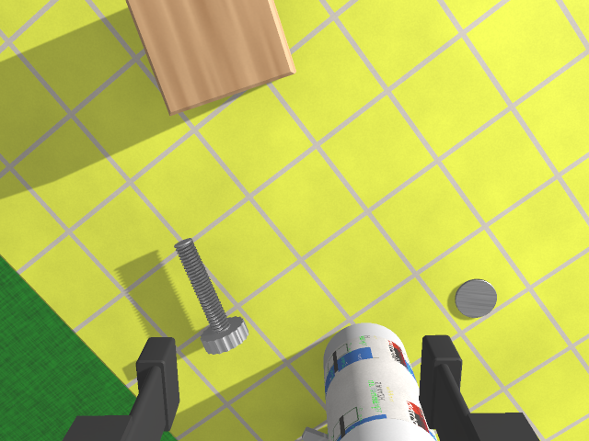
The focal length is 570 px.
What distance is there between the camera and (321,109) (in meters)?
0.276

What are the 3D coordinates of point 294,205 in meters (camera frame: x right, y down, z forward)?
(0.000, -0.008, 0.289)

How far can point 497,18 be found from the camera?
264mm

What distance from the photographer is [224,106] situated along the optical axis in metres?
0.277

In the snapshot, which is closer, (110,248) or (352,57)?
(352,57)

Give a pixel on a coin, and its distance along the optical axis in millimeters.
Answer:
(476, 298), 299 millimeters

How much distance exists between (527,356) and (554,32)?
0.546 ft

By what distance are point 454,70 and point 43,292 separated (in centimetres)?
23.7

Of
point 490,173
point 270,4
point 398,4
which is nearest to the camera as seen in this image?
point 270,4

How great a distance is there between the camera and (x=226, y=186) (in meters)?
0.287

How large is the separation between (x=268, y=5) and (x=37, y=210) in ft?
0.532

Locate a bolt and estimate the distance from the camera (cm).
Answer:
[220,326], 29.0 cm

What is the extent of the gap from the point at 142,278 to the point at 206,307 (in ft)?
0.132

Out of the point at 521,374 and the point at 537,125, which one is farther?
the point at 521,374

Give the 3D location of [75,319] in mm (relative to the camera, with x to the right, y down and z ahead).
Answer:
(-118, 53, 308)

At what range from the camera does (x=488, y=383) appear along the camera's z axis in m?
0.315

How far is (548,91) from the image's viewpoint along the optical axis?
0.894 ft

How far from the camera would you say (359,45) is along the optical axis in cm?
26.8

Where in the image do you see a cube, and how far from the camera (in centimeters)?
(211, 48), 21.9 centimeters

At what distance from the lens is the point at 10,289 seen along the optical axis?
1134mm
